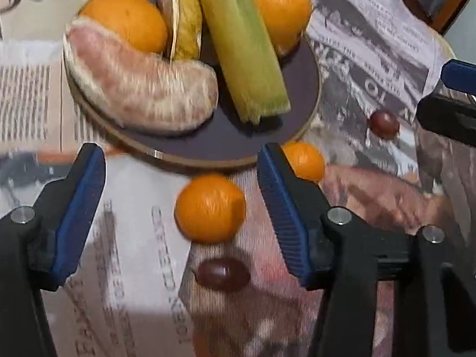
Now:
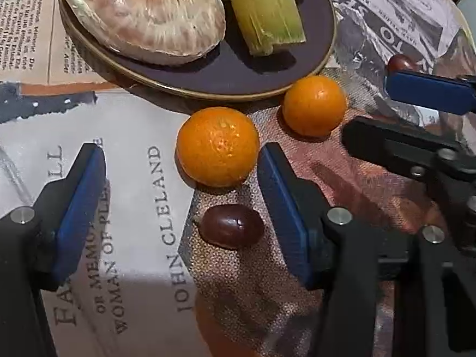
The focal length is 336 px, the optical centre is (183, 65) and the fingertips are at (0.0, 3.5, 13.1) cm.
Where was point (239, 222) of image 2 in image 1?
[228, 271]
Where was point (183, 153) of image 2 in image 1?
[181, 216]
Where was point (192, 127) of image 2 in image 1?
[188, 195]
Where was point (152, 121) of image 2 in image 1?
[154, 185]
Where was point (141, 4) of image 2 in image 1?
[142, 83]
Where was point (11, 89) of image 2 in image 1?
[29, 157]
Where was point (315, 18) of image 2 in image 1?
[301, 83]
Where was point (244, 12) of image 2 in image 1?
[234, 83]
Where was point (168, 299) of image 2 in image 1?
[171, 333]
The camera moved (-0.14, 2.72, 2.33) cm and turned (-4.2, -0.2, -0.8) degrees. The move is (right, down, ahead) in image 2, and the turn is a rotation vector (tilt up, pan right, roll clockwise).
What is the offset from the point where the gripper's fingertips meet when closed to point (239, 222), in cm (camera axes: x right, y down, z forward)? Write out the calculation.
Match in image 1: (228, 271)
Lens distortion: too large to triangulate
Depth by eye ≈ 12.7 cm
Right of the camera ≈ 2.3 cm
Down from the camera ≈ 6.5 cm
Offset = (right, down, depth) - fingertips = (2.3, 6.5, 12.7) - (0.0, 3.5, 13.1) = (2.3, 3.0, -0.4) cm
Between the fingers? no
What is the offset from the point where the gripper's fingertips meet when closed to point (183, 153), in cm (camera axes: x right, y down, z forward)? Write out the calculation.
Match in image 1: (181, 216)
Lens distortion: too large to triangulate
Depth by eye ≈ 14.0 cm
Right of the camera = (x - centre x) * depth / focal length = (183 - 183) * 14.0 / 336 = 0.0 cm
Down from the camera = (y - centre y) * depth / focal length = (153 - 65) * 14.0 / 336 = 3.7 cm
Offset = (right, down, depth) - fingertips = (0.0, 3.7, 14.0) - (0.0, 3.5, 13.1) = (0.0, 0.2, 0.9) cm
Between the fingers? maybe
